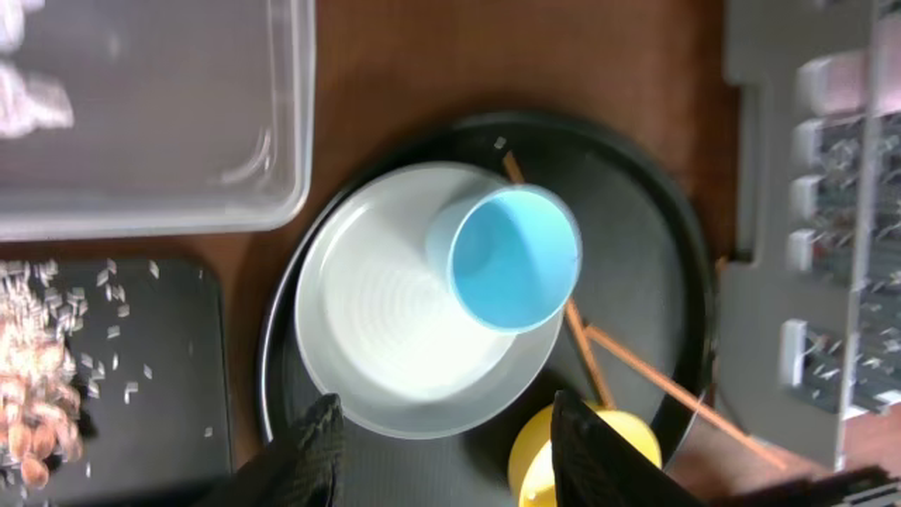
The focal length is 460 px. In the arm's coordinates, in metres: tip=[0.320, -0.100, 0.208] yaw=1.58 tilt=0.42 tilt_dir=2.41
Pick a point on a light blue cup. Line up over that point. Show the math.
Light blue cup: at (501, 240)
Going straight down, the gripper lands at: (354, 257)
Gap right in the picture ~ 0.103 m
Gap up in the picture ~ 0.010 m
Picture right, in the arm's axes = (cos(yaw), sin(yaw)) = (cos(1.58), sin(1.58)) = (-0.009, 1.000)
Picture up, in the arm's axes = (-sin(yaw), cos(yaw)) = (-1.000, -0.009)
Move = gap right * picture right + gap up * picture up = 0.103 * (-0.009, 1.000) + 0.010 * (-1.000, -0.009) = (-0.011, 0.103) m
New position = tip + move = (0.320, -0.100) + (-0.011, 0.103) = (0.309, 0.003) m
Distance to move = sqrt((-0.011)**2 + 0.103**2) = 0.104 m
Lined up to begin with (within 0.02 m)? 0.104 >= 0.02, so no
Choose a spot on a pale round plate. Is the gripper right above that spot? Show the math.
Pale round plate: at (424, 372)
Going straight down, the gripper lands at: (354, 257)
Gap right in the picture ~ 0.048 m
Gap up in the picture ~ -0.087 m
Picture right, in the arm's axes = (cos(yaw), sin(yaw)) = (cos(1.58), sin(1.58)) = (-0.009, 1.000)
Picture up, in the arm's axes = (-sin(yaw), cos(yaw)) = (-1.000, -0.009)
Move = gap right * picture right + gap up * picture up = 0.048 * (-0.009, 1.000) + (-0.087) * (-1.000, -0.009) = (0.087, 0.049) m
New position = tip + move = (0.320, -0.100) + (0.087, 0.049) = (0.407, -0.051) m
Distance to move = sqrt(0.087**2 + 0.049**2) = 0.100 m
Lined up (within 0.02 m)? 0.100 >= 0.02, so no
